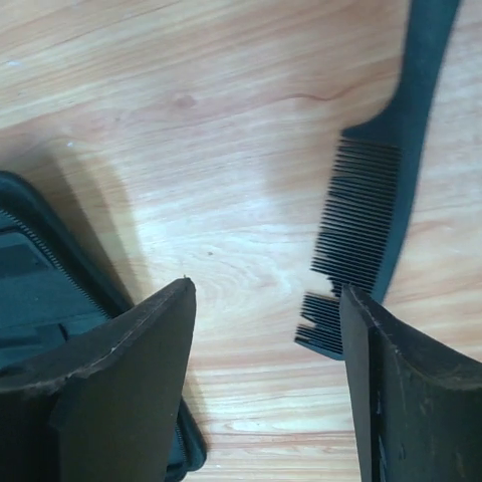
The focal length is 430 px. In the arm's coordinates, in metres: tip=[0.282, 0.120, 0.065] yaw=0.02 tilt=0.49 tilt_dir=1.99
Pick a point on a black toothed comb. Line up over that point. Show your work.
Black toothed comb: at (377, 161)
Spot straight below the gripper: (294, 231)
Error right in the picture: about 0.035 m
Error up in the picture: about 0.034 m
Picture right, in the arm's axes = (cos(yaw), sin(yaw)) = (cos(0.02), sin(0.02)) = (1.000, 0.020)
Picture up, in the arm's axes = (-sin(yaw), cos(yaw)) = (-0.020, 1.000)
Move = error right * picture right + error up * picture up = 0.035 * (1.000, 0.020) + 0.034 * (-0.020, 1.000) = (0.034, 0.035) m
Goal = tip + move = (0.282, 0.120) + (0.034, 0.035) = (0.316, 0.155) m
Distance to move = sqrt(0.034^2 + 0.035^2) = 0.049 m
Lined up already (within 0.02 m)? 0.049 >= 0.02, so no
